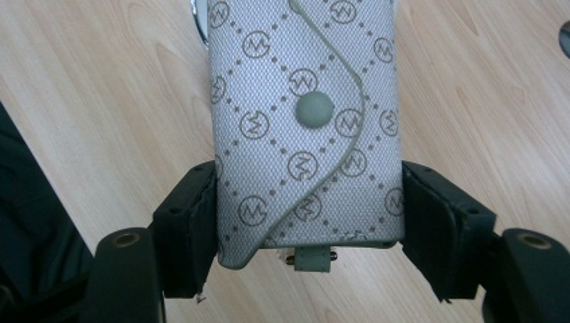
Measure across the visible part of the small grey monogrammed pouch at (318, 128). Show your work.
Real span ≈ 5.3 cm
Endpoints: (216, 134), (397, 125)
Span in pixels = √((397 - 216)² + (134 - 125)²) = 181 px
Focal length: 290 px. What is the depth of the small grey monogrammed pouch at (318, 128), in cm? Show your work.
Depth = focal length · real span / span in pixels = 290 · 5.3 / 181 = 8.5 cm
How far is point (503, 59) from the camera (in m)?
0.299
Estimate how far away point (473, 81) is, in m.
0.292
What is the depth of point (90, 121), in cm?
23.9
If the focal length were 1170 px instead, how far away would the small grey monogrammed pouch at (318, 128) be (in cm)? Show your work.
Depth = focal length · real span / span in pixels = 1170 · 5.3 / 181 = 34.3 cm
